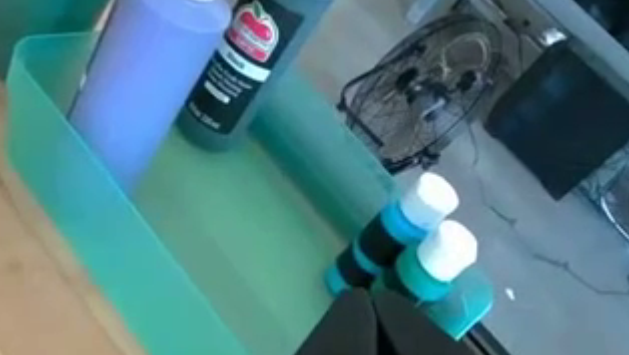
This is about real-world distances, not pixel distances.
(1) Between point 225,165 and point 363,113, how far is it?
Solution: 1.676 m.
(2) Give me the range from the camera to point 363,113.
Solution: 2.099 m.
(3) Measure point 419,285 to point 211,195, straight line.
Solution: 0.149 m.
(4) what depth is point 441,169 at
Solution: 2.352 m.
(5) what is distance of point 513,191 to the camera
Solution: 2.541 m.
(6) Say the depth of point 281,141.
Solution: 0.469 m.
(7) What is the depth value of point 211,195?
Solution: 0.422 m.
